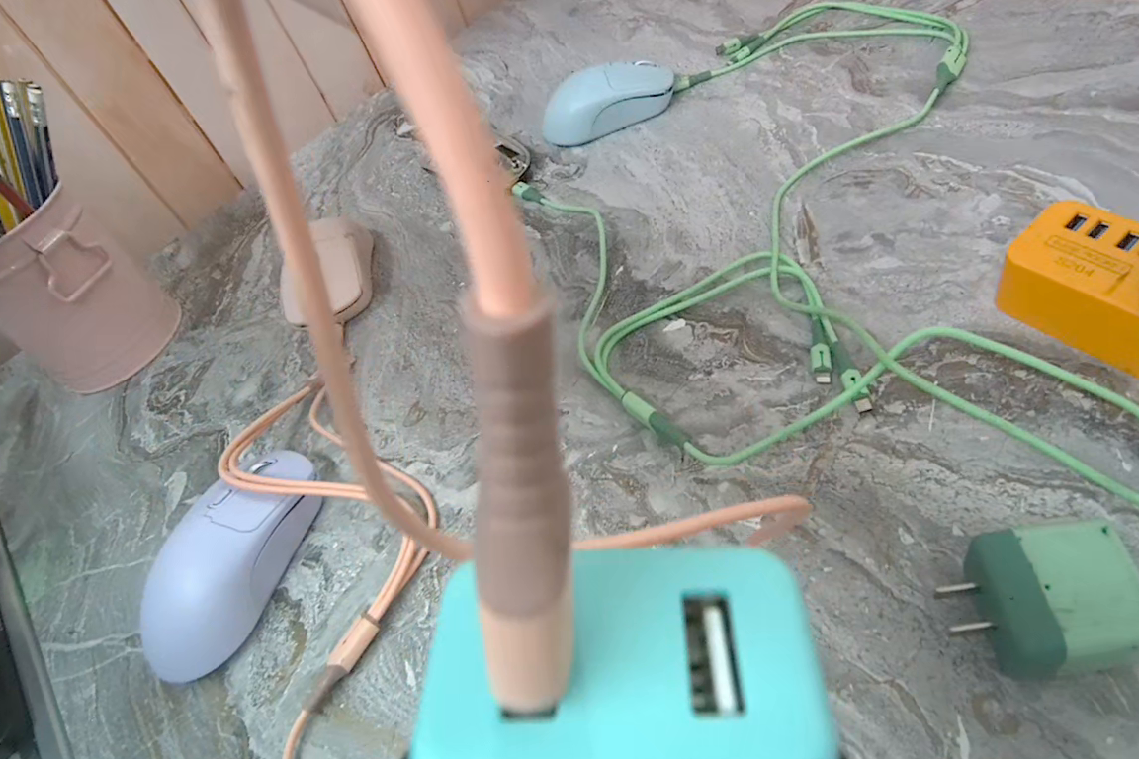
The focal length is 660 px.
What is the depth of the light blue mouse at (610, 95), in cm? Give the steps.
Actual size ~ 10.4 cm
Edges: (544, 122), (671, 72)
Apparent size = sqrt((671 - 544)**2 + (122 - 72)**2) = 136 px
Distance = focal length * actual size / apparent size = 660 * 10.4 / 136 = 50.5 cm
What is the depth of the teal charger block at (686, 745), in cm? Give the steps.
Actual size ~ 4.1 cm
Edges: (409, 757), (837, 739)
Apparent size = sqrt((837 - 409)**2 + (757 - 739)**2) = 428 px
Distance = focal length * actual size / apparent size = 660 * 4.1 / 428 = 6.3 cm
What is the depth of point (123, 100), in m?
0.584
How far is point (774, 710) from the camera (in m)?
0.065
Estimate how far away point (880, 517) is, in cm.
27.5
